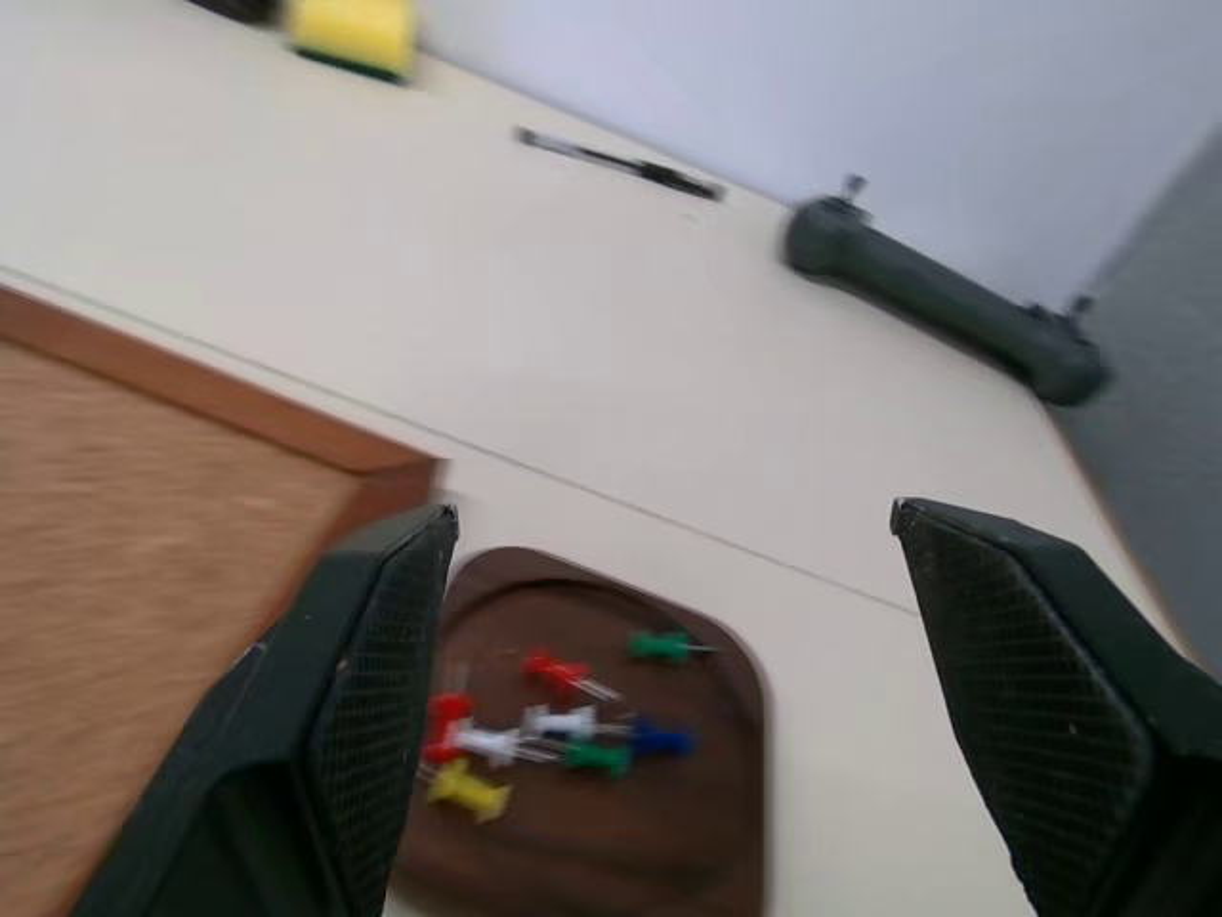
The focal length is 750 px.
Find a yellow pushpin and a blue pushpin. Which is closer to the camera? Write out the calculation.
Yellow pushpin: pixel (451, 784), depth ≈ 15.6 cm
Blue pushpin: pixel (652, 740), depth ≈ 18.2 cm
Depths: 15.6 < 18.2
Answer: yellow pushpin
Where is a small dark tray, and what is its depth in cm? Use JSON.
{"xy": [659, 864], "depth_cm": 16.1}
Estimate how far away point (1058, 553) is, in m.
0.075
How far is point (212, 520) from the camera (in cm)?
18.2
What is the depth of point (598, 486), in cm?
26.0
